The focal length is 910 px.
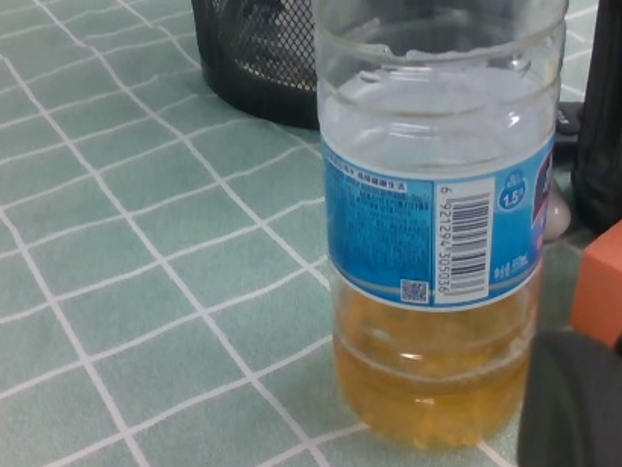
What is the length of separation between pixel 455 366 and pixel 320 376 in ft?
0.227

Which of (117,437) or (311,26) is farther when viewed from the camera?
(311,26)

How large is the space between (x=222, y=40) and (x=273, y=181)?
0.088 meters

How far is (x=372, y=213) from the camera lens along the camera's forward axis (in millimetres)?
245

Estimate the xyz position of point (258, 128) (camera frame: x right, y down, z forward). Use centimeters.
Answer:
(-2.7, -5.4, 47.0)

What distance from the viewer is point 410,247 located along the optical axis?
24.8 centimetres

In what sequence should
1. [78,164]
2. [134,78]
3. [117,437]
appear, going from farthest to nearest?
[134,78], [78,164], [117,437]

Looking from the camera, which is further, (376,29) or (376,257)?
(376,257)

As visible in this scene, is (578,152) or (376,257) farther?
(578,152)

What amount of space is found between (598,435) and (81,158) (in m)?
0.398

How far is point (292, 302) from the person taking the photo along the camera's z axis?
36.1cm

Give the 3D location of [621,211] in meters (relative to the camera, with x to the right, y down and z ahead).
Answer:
(0.116, -0.008, 0.354)

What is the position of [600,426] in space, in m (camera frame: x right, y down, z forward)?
(0.026, 0.018, 0.088)

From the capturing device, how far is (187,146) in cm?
45.8

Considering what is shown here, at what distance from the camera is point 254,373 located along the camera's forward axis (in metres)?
0.331

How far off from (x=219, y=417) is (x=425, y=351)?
8.5 centimetres

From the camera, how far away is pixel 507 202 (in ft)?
0.799

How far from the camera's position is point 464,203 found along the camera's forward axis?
240 millimetres

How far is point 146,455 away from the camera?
0.994ft

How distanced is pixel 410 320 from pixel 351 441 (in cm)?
6.2

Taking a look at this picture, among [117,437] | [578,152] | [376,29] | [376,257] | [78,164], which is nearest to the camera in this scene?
[376,29]

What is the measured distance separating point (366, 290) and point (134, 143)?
9.34 inches

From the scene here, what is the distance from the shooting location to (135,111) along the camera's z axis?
49.1 cm
